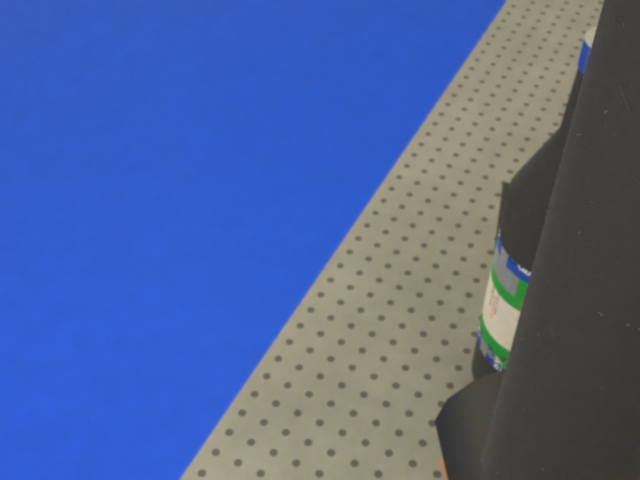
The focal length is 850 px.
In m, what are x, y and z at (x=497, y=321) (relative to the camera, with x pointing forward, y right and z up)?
(0.593, 0.124, -0.057)

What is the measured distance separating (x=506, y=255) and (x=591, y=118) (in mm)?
300

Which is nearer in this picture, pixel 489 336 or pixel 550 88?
pixel 489 336

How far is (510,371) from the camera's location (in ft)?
1.197

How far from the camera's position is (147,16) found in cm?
277.3

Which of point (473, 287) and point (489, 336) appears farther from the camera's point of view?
point (473, 287)

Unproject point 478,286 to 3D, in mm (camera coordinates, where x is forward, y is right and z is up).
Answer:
(731, 137, -40)

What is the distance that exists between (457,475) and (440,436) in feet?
0.101

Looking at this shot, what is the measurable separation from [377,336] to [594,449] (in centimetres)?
35.6

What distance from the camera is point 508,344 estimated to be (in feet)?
1.954

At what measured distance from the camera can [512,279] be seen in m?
0.556

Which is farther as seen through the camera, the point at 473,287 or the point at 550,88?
the point at 550,88

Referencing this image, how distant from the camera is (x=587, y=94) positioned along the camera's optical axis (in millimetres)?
261

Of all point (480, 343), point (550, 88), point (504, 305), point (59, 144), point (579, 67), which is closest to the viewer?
point (579, 67)

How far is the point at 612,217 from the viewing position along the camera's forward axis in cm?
26.5

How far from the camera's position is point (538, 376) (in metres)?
0.337

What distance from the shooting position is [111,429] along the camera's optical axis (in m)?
1.690

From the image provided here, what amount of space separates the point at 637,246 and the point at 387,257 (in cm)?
49.1

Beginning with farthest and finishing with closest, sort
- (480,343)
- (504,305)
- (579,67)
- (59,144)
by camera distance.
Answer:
(59,144)
(480,343)
(504,305)
(579,67)

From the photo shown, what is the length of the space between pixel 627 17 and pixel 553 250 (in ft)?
0.313

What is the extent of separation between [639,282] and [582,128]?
0.054 m

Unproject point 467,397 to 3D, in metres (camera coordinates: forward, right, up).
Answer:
(0.453, 0.079, -0.084)

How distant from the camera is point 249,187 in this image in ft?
7.184
